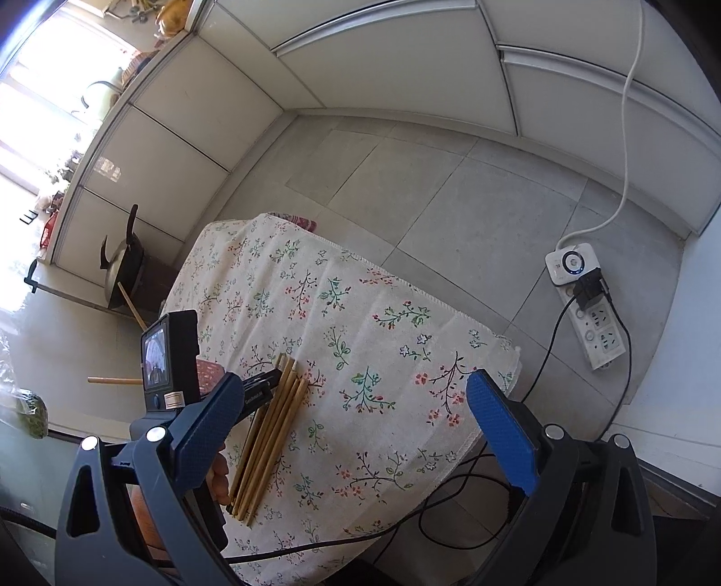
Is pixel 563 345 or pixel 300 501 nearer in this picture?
pixel 300 501

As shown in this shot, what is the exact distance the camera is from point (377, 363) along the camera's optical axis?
250mm

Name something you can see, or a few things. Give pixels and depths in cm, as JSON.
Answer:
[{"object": "metal pot", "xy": [122, 266], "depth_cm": 76.2}, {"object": "white power strip", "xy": [586, 307], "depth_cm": 32.2}, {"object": "chopsticks", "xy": [275, 428], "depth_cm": 28.5}]

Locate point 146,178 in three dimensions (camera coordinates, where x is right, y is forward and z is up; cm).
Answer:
(-91.3, 87.1, 52.3)

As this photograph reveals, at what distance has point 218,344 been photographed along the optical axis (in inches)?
15.91

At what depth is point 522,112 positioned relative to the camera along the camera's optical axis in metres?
0.359

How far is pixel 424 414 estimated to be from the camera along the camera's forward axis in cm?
21.0

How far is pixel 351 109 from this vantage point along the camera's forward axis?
2.714 feet

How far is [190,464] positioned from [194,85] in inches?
53.10

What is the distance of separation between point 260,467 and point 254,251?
0.322 m

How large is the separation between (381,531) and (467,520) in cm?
28.0

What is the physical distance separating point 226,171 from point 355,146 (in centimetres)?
69.0

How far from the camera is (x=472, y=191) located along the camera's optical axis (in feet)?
1.801

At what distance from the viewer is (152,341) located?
19.7cm

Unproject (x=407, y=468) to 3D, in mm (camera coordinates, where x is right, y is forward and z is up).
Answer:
(43, 199, -143)

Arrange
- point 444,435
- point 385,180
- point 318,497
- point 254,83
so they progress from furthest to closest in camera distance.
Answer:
point 254,83 → point 385,180 → point 318,497 → point 444,435

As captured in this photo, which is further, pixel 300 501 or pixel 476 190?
pixel 476 190

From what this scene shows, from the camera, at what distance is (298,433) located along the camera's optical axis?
0.893 feet
